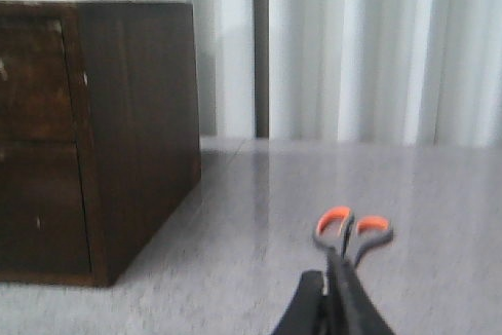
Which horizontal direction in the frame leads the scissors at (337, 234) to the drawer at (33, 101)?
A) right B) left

B

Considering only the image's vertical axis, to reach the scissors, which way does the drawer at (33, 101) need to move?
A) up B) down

B

